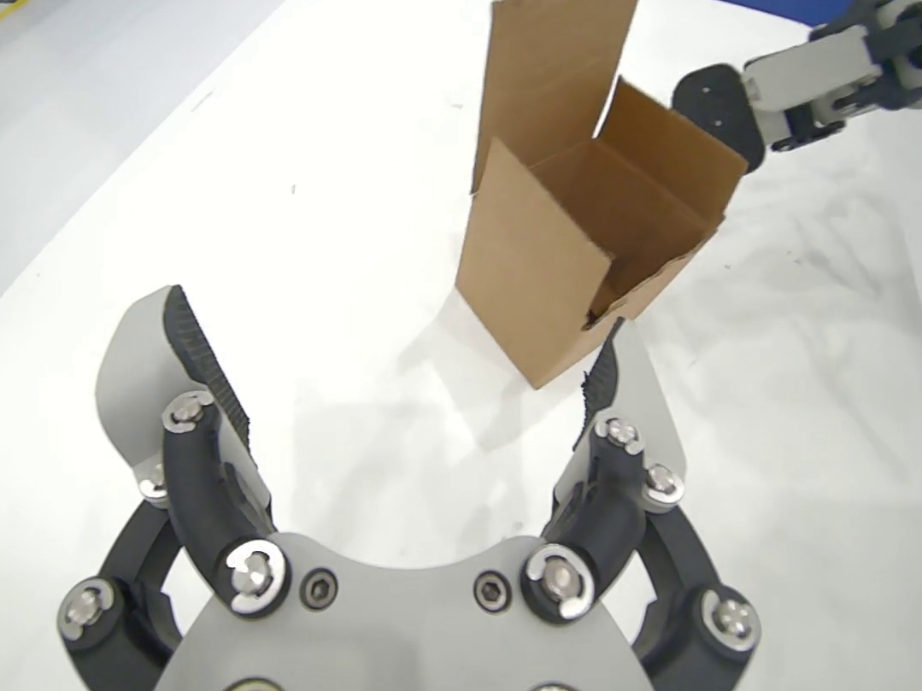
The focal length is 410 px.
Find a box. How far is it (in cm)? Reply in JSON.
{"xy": [659, 181], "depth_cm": 19.6}
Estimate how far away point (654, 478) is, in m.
0.079
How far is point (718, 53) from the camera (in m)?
0.386
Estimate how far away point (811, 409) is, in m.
0.219
